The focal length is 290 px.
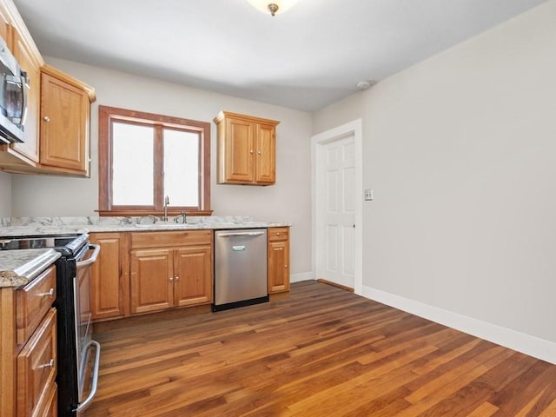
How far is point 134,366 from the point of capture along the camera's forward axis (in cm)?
194

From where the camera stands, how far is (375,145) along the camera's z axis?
3398 millimetres

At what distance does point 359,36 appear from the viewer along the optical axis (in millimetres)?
2500

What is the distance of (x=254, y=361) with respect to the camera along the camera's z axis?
1995 mm

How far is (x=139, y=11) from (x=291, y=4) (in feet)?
3.82

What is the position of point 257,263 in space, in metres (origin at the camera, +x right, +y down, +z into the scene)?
(-0.23, 0.62, 3.24)

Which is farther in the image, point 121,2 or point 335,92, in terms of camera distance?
point 335,92

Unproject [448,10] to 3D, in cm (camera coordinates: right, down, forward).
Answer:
(128, -148, 217)

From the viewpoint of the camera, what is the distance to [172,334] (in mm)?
2471

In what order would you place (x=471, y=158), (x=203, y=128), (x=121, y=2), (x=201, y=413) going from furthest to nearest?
(x=203, y=128)
(x=471, y=158)
(x=121, y=2)
(x=201, y=413)

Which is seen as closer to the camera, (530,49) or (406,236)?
(530,49)

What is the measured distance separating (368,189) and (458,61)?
1.50 metres

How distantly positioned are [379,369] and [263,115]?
3.32 metres

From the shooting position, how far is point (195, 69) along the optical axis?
3.09 metres

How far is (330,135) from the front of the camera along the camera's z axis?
407 centimetres

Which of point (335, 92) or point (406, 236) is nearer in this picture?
point (406, 236)

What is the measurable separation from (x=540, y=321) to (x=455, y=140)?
1.55 metres

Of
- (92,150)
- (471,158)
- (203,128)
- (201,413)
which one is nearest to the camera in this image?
(201,413)

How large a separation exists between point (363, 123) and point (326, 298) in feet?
7.11

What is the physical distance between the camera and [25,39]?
1.96 metres

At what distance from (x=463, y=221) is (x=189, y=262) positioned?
2566 millimetres

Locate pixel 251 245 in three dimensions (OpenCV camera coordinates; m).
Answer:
(-0.29, 0.41, 3.20)

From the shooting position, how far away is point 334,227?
13.8 feet
